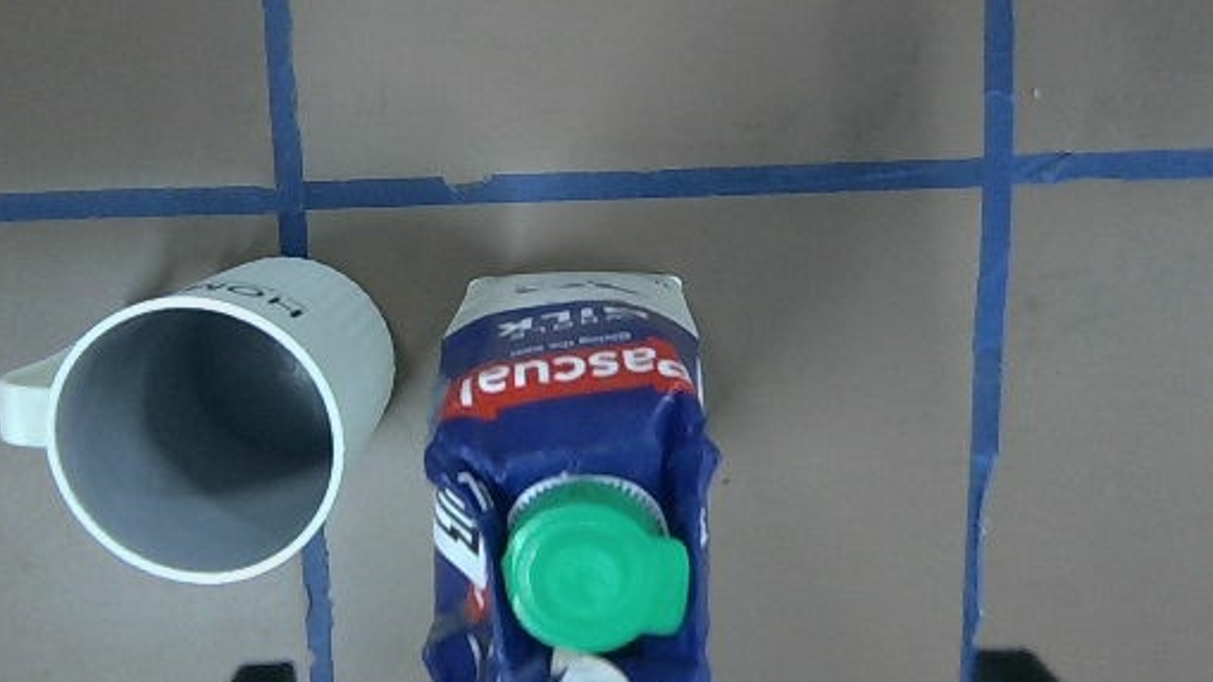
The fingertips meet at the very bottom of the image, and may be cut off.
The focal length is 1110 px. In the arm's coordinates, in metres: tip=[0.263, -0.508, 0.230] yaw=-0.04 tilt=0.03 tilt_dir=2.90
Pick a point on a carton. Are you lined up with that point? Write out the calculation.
Carton: pixel (573, 540)
Spot straight below the gripper: (614, 515)
Error right in the picture ~ -0.009 m
Error up in the picture ~ -0.004 m
Picture right, in the arm's axes = (cos(yaw), sin(yaw)) = (cos(-0.04), sin(-0.04)) = (0.999, -0.040)
Picture up, in the arm's axes = (-sin(yaw), cos(yaw)) = (0.040, 0.999)
Move = error right * picture right + error up * picture up = -0.009 * (0.999, -0.040) + (-0.004) * (0.040, 0.999) = (-0.009, -0.004) m
New position = tip + move = (0.263, -0.508) + (-0.009, -0.004) = (0.254, -0.512) m
Distance to move = sqrt((-0.009)**2 + (-0.004)**2) = 0.010 m
Lined up (within 0.02 m)? 0.010 < 0.02, so yes
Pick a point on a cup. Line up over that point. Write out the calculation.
Cup: pixel (196, 435)
Spot straight below the gripper: (614, 515)
Error right in the picture ~ -0.143 m
Error up in the picture ~ -0.018 m (measured in the arm's xy plane; from this camera angle, the point appears above the landing spot)
Picture right, in the arm's axes = (cos(yaw), sin(yaw)) = (cos(-0.04), sin(-0.04)) = (0.999, -0.040)
Picture up, in the arm's axes = (-sin(yaw), cos(yaw)) = (0.040, 0.999)
Move = error right * picture right + error up * picture up = -0.143 * (0.999, -0.040) + (-0.018) * (0.040, 0.999) = (-0.144, -0.012) m
New position = tip + move = (0.263, -0.508) + (-0.144, -0.012) = (0.119, -0.520) m
Distance to move = sqrt((-0.144)**2 + (-0.012)**2) = 0.144 m
Lined up already (within 0.02 m)? 0.144 >= 0.02, so no
